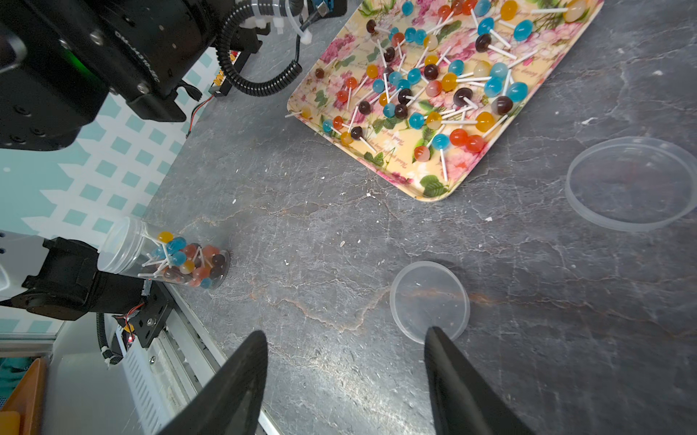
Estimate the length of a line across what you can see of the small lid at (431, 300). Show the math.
Physical size ≈ 5.7 cm
Opposite edges: (390, 306), (467, 296)
Apparent size = √((467 - 390)² + (306 - 296)²) = 78 px
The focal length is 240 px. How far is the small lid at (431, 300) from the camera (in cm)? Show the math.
Distance from the camera = focal length × physical size / apparent size = 240 × 5.7 / 78 = 17.5 cm
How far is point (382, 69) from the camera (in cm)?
30.7
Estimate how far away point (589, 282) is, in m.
0.146
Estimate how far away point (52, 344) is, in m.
0.557
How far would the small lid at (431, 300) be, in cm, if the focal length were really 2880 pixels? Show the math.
Distance from the camera = focal length × physical size / apparent size = 2880 × 5.7 / 78 = 210.5 cm
